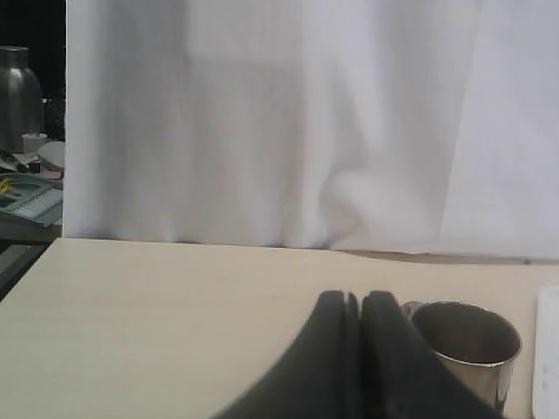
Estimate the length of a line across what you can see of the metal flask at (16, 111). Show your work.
Actual size ~ 17.3 cm
Endpoints: (12, 46), (19, 152)
Size in the image = sqrt((19 - 12)**2 + (152 - 46)**2) = 106 px
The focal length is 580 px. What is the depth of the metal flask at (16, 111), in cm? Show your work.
Depth = focal length * actual size / size in the image = 580 * 17.3 / 106 = 94.7 cm
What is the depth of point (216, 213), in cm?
67.8
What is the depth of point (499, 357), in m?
0.432
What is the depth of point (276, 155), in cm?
65.8
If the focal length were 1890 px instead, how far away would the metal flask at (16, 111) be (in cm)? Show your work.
Depth = focal length * actual size / size in the image = 1890 * 17.3 / 106 = 308.5 cm
